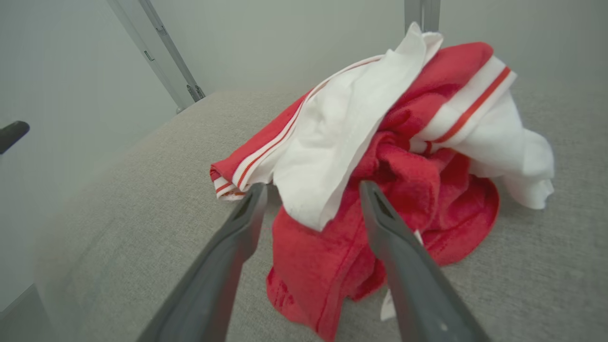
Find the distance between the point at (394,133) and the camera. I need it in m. 0.11 meters
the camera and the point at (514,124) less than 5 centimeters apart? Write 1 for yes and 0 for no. 0
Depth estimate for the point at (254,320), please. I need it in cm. 15 centimeters
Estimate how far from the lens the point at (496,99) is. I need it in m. 0.11 meters
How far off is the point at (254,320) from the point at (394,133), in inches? 6 inches
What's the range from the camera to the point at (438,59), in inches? 5 inches
